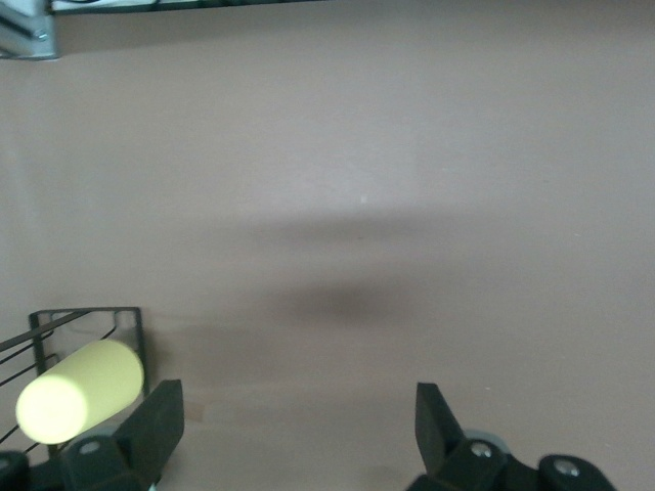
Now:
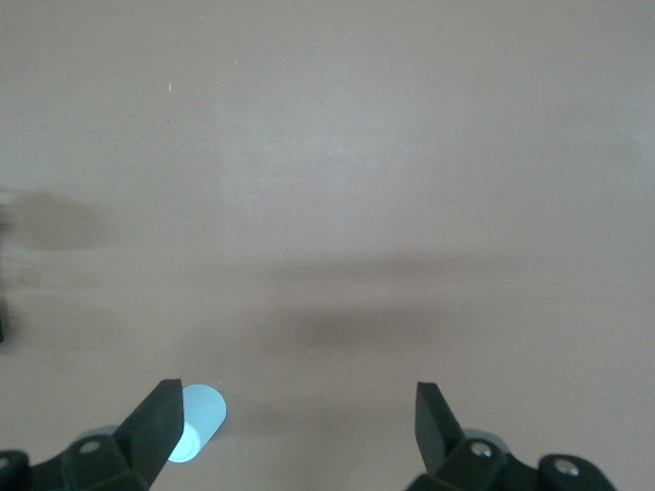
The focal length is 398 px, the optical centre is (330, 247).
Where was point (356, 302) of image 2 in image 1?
[577, 439]
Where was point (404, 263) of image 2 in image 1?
[638, 395]
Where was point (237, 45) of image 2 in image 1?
[447, 147]
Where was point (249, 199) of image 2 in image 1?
[454, 324]
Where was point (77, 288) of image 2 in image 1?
[246, 424]
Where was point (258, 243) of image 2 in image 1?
[463, 374]
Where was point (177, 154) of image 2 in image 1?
[370, 274]
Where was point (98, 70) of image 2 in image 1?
[279, 178]
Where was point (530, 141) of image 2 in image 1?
out of view
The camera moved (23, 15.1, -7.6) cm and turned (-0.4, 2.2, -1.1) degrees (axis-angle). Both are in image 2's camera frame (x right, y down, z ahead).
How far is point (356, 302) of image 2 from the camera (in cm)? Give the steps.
Match in image 1: (577, 439)
Lens distortion: small
Corrected for the turn = (577, 439) rotated by (0.4, -2.2, 1.1) degrees = (552, 436)
Disparity in x = 552 - 356 = 196 px
Pixels from centre = 552 - 330 = 222 px
Depth = (focal length · move right - pixels from centre · move ahead) / disparity = (398 · 23 - 222 · (-7.6)) / 196 = (9154 - (-1687.2)) / 196 = 10841.2 / 196 = 55.3 cm
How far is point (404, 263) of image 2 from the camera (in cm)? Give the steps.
Match in image 1: (638, 395)
Lens distortion: small
Corrected for the turn = (638, 395) rotated by (0.4, -2.2, 1.1) degrees = (611, 393)
Disparity in x = 611 - 404 = 207 px
Pixels from centre = 611 - 330 = 281 px
Depth = (focal length · move right - pixels from centre · move ahead) / disparity = (398 · 23 - 281 · (-7.6)) / 207 = (9154 - (-2135.6)) / 207 = 11289.6 / 207 = 54.5 cm
